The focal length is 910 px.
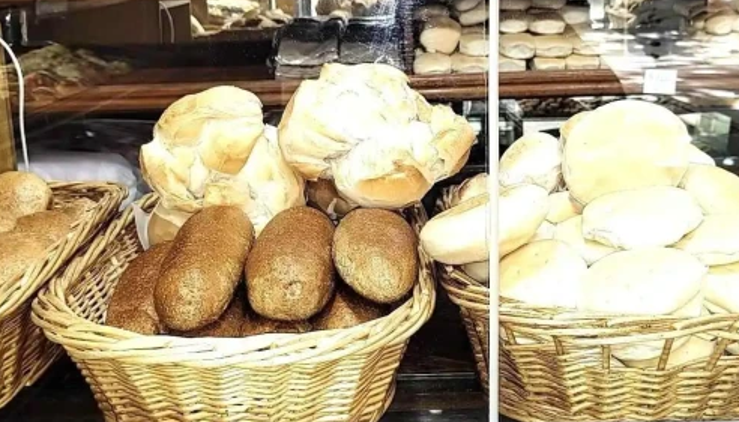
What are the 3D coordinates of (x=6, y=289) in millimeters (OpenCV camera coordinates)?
(-430, 93, 1083)

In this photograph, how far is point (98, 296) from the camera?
1224 millimetres

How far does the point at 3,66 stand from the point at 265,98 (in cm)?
60

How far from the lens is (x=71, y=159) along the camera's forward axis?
198cm

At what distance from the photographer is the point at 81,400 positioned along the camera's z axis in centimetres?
115

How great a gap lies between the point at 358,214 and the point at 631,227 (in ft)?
1.09

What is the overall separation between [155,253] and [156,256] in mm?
11

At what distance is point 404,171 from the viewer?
1.17m

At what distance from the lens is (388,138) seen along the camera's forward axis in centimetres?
118

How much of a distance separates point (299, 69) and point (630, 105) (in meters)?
0.83

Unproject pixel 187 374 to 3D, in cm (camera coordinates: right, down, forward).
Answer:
(-19, 17, 97)

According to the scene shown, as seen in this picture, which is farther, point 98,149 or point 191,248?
point 98,149

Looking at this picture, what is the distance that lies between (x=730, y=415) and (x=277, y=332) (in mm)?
524

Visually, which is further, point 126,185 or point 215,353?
point 126,185

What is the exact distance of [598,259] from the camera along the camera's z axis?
3.50 ft

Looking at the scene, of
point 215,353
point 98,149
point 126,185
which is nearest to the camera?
point 215,353

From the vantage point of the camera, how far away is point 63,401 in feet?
3.77

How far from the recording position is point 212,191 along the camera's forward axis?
1231 mm

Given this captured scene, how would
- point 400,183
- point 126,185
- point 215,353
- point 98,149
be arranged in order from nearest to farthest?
1. point 215,353
2. point 400,183
3. point 126,185
4. point 98,149

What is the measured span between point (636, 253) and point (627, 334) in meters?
0.12

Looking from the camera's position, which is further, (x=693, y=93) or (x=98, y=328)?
(x=693, y=93)

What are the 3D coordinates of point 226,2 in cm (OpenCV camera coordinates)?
(-32, -47, 203)

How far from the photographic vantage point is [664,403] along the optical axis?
101 centimetres
